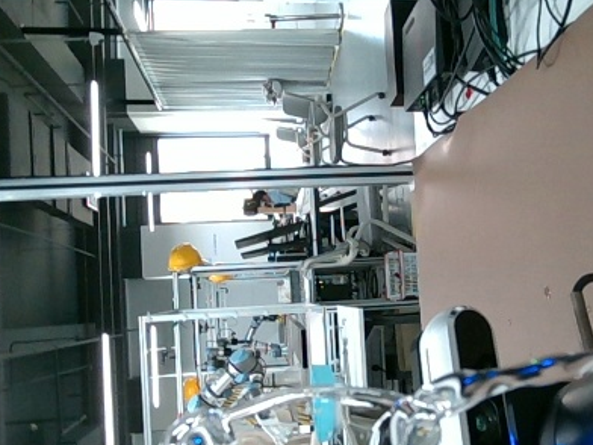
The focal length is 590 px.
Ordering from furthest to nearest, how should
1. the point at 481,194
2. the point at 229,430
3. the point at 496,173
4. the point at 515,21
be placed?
the point at 481,194 → the point at 496,173 → the point at 515,21 → the point at 229,430

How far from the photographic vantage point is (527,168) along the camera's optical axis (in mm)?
797

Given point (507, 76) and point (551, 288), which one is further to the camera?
point (507, 76)

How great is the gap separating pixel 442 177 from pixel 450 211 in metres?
0.078

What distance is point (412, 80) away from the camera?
1.221 m

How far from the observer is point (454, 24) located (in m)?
1.003

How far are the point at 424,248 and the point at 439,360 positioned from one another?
1086 mm

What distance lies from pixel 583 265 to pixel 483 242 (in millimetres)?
310

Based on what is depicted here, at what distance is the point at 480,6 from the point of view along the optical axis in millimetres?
876

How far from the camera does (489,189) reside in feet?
3.071

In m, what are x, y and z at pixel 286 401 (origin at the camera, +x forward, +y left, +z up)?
(0.146, 0.002, -0.045)

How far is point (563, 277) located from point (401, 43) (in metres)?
0.766

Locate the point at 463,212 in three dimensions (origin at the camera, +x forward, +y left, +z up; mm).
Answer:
(1053, -307, 18)

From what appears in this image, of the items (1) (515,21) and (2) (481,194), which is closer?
(1) (515,21)

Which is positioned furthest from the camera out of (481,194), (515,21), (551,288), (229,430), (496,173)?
(481,194)

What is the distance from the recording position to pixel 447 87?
3.539 ft

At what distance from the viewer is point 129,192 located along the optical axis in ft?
4.395

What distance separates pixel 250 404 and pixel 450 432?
133 millimetres

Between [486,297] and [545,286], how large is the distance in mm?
208

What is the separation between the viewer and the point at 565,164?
693 mm

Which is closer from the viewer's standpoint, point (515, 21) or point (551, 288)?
point (551, 288)

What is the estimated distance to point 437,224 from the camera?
1211 mm

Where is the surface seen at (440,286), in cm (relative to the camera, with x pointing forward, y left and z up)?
(120.1, -30.4, -13.5)
